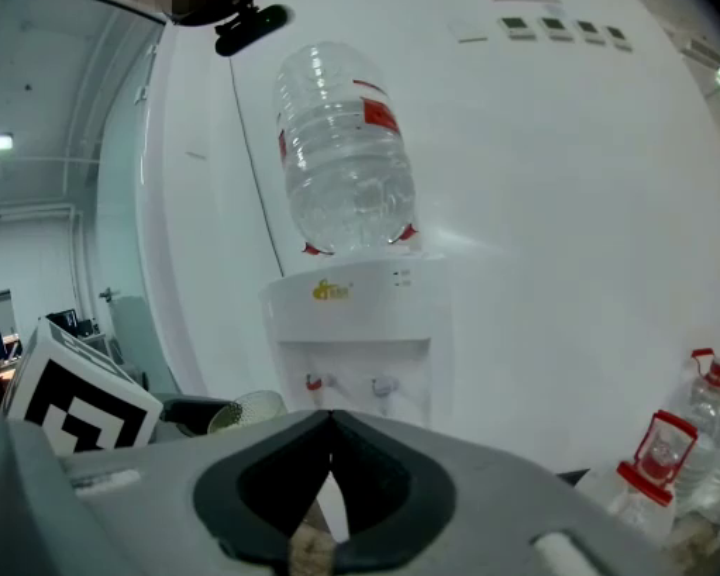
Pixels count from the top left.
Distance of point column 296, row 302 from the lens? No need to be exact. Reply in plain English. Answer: The depth of point column 296, row 302 is 12 inches.
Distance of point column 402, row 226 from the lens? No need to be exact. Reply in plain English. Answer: The depth of point column 402, row 226 is 15 inches.
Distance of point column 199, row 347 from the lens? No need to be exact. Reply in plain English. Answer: The depth of point column 199, row 347 is 24 inches.
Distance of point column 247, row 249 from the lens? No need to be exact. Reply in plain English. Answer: The depth of point column 247, row 249 is 27 inches.
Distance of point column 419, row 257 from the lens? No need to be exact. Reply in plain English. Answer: The depth of point column 419, row 257 is 10 inches.
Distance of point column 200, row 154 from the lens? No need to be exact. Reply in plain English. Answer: The depth of point column 200, row 154 is 26 inches.
